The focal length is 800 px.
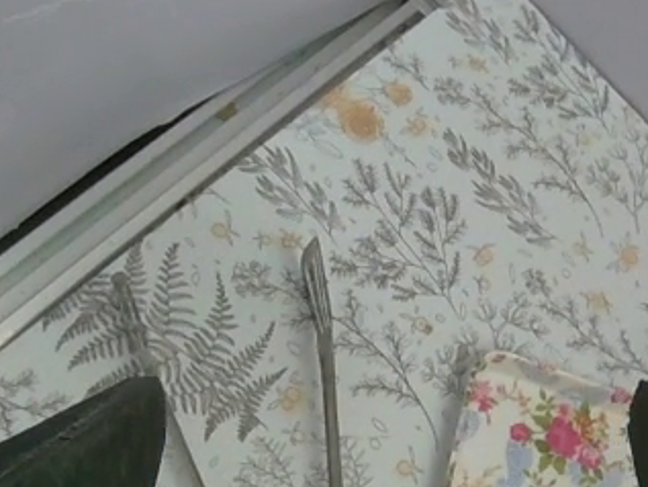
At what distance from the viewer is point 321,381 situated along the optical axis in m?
0.458

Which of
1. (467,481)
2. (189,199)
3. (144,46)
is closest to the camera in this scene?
(144,46)

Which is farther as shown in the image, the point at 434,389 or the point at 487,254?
the point at 487,254

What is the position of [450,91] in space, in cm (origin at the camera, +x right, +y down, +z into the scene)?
(9.0, -10.6, 56.7)

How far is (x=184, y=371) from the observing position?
0.450 meters

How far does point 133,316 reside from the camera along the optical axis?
454mm

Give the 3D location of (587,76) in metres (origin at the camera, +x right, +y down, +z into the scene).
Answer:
(0.202, -0.127, 0.607)

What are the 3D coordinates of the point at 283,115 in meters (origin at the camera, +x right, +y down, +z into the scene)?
(-0.025, -0.083, 0.540)

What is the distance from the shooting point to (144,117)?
1.685ft

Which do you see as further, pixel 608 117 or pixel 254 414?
pixel 608 117

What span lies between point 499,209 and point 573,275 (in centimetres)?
6.8

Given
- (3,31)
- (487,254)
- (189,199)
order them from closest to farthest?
(3,31) < (189,199) < (487,254)

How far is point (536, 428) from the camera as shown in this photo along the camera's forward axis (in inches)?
19.12

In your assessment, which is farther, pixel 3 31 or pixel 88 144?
pixel 88 144

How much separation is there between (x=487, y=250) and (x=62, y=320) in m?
0.265

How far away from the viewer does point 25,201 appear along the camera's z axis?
478mm

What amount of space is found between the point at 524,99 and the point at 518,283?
5.70 inches

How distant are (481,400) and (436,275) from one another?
0.277 feet

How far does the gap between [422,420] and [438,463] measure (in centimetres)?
2.7

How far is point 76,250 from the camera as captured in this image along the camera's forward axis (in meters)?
0.484

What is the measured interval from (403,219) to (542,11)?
22.5cm

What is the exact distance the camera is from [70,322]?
445mm

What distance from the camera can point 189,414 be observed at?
441 millimetres
